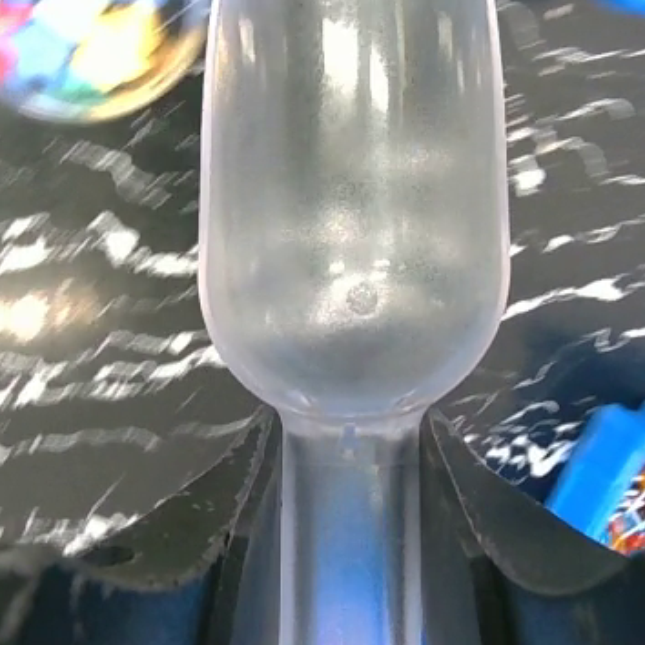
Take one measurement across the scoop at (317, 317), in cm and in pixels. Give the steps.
Actual size ≈ 5.5 cm
Opposite edges: (204, 317), (498, 317)
Size in pixels = 498 - 204 = 294 px
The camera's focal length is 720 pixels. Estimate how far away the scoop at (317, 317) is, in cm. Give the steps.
Depth = focal length × actual size / size in pixels = 720 × 5.5 / 294 = 13.5 cm
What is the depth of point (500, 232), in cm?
13.6
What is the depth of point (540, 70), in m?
0.35
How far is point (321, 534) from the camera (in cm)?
12.3
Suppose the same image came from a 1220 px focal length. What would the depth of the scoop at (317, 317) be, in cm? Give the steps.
Depth = focal length × actual size / size in pixels = 1220 × 5.5 / 294 = 22.8 cm
